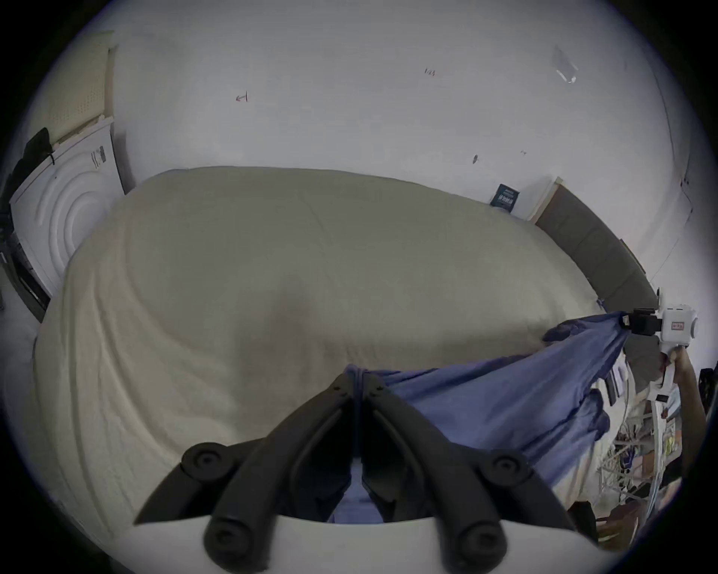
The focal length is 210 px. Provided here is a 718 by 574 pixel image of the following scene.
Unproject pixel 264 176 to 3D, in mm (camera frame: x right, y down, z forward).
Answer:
(-307, -363, 586)

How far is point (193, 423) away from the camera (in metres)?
0.163

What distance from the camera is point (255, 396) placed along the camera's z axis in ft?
0.681

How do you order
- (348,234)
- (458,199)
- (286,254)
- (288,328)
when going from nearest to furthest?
(288,328) → (286,254) → (348,234) → (458,199)

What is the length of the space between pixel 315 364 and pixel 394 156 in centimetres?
81.0

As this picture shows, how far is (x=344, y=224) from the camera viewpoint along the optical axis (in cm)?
46.5

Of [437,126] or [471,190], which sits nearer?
[437,126]

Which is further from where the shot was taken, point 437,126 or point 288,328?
point 437,126

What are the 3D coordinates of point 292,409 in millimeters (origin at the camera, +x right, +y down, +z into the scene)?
(-76, 139, 209)

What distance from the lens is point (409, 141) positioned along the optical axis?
68.8 centimetres

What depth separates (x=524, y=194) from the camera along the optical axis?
0.889 metres

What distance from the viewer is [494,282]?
44.8cm

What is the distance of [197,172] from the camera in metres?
0.565

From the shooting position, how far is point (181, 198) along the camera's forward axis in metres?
0.434

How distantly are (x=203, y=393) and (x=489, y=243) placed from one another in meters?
0.760

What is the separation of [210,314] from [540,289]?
31.18 inches

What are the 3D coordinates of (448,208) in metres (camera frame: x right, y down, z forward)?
(0.317, -0.284, 0.678)

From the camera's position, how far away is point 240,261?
1.094 ft

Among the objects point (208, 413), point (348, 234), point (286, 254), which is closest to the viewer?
point (208, 413)

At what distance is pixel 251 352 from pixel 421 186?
83.7 cm

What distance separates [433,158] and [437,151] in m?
0.034

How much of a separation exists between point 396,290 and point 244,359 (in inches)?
10.27

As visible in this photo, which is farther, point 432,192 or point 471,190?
point 471,190
